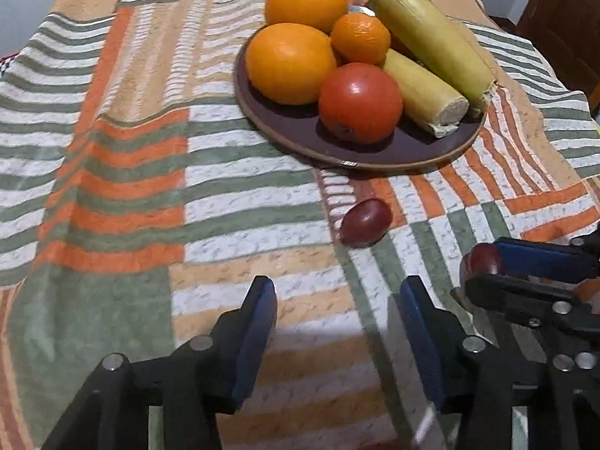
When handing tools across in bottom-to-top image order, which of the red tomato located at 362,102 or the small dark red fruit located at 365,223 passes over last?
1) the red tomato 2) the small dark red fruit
1) the red tomato

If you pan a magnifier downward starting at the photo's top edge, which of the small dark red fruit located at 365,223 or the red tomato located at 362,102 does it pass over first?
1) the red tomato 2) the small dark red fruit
1) the red tomato

